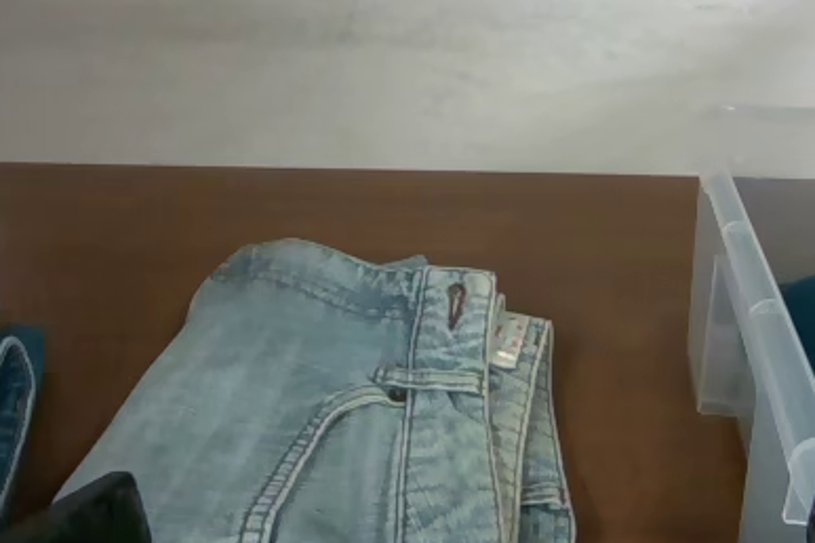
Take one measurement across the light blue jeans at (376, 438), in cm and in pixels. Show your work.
Real span ≈ 19.7 cm
Endpoints: (102, 438), (557, 438)
Span in pixels = 557 - 102 = 455 px
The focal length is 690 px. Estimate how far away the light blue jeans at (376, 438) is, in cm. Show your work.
Depth = focal length × real span / span in pixels = 690 × 19.7 / 455 = 29.9 cm
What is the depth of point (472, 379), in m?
0.328
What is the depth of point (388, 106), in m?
0.612
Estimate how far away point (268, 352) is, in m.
0.332
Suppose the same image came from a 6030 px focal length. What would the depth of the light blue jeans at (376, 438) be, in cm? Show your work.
Depth = focal length × real span / span in pixels = 6030 × 19.7 / 455 = 261.1 cm
